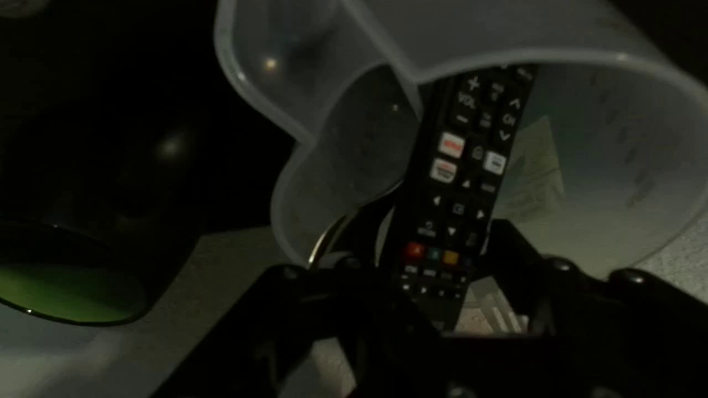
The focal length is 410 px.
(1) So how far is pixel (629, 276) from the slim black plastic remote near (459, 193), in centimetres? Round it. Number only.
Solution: 6
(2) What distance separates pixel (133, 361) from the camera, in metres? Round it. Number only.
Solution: 0.27
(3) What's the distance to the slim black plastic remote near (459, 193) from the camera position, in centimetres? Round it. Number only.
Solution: 15
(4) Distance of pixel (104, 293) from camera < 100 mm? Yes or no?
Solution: no
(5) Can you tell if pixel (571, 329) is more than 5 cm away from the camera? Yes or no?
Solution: yes
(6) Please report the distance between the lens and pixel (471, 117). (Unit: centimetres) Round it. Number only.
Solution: 15
